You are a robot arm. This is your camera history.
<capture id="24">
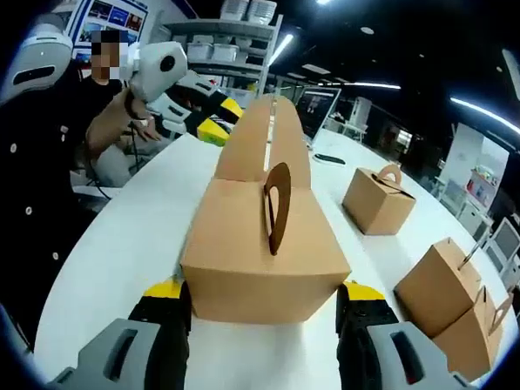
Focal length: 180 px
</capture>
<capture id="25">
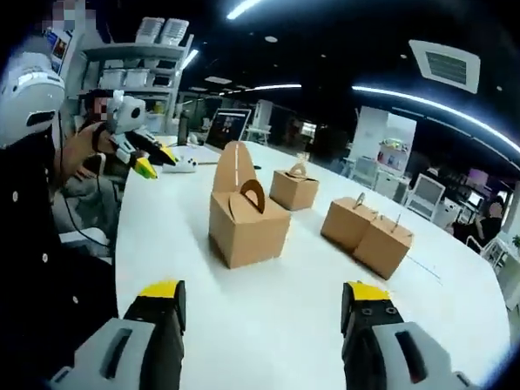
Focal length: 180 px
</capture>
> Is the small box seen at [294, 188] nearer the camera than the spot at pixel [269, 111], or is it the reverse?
small box seen at [294, 188]
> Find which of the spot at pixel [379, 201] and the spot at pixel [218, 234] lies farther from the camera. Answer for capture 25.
spot at pixel [379, 201]
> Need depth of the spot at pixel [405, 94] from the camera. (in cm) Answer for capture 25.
252.5
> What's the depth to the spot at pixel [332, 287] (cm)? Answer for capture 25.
24.9
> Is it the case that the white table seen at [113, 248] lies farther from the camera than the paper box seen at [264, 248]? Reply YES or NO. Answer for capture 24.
YES.
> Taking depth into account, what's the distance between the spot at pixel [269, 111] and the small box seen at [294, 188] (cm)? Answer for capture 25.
584.0
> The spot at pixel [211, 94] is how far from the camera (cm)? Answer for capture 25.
540.6
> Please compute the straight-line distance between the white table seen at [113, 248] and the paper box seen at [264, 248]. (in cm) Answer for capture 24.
17.9
